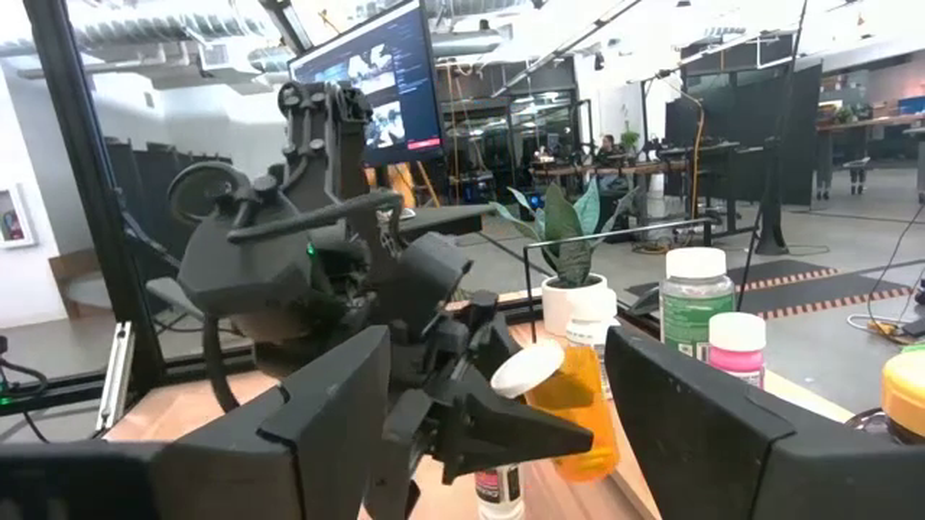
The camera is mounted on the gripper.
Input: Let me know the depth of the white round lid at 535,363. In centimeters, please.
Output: 25.5
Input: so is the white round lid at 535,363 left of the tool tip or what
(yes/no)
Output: No.
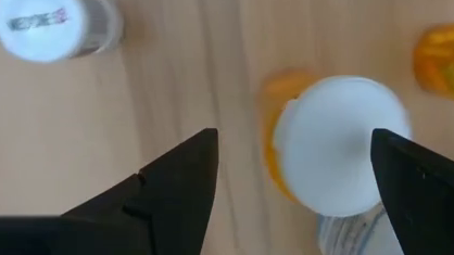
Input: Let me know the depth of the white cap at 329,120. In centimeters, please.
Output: 10.9
